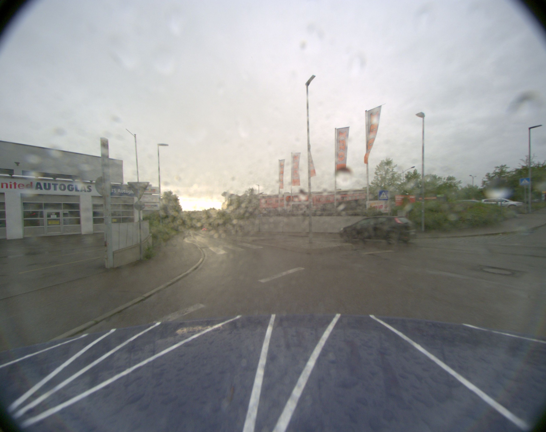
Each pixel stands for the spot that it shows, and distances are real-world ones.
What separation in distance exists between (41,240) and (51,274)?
14.0m

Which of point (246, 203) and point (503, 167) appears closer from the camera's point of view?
point (246, 203)

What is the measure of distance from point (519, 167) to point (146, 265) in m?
35.2

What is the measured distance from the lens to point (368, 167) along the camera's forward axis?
15838mm

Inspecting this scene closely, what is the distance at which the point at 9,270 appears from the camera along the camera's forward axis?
6.28m

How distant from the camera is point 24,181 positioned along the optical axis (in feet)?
48.5

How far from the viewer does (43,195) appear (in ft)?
50.8

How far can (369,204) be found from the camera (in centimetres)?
1576

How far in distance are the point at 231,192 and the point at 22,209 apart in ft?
184

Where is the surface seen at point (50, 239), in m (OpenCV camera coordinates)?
(-17.84, 1.66, 15.30)

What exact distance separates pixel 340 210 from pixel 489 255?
12.1 m

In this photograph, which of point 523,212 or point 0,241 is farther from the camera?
point 523,212

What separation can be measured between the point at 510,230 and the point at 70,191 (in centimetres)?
3261

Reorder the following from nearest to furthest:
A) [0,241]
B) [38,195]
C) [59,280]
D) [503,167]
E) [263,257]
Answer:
[59,280] < [263,257] < [0,241] < [38,195] < [503,167]

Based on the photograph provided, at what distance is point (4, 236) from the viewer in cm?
1435

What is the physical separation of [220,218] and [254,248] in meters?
69.0

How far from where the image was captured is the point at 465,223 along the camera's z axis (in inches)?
506

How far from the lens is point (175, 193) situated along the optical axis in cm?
6647

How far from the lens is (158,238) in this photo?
14135 millimetres

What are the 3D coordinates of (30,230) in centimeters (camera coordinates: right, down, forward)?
(-1936, 100, 1523)

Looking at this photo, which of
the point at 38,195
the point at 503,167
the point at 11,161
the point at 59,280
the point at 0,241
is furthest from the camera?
the point at 503,167

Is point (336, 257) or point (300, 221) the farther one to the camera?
point (300, 221)

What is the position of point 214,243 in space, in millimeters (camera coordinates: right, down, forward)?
(-5542, 2315, 17707)
